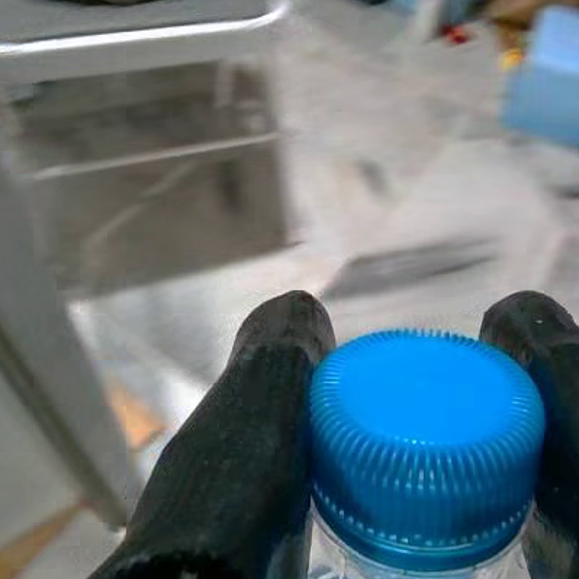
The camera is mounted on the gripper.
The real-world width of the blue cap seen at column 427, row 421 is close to 26 millimeters.
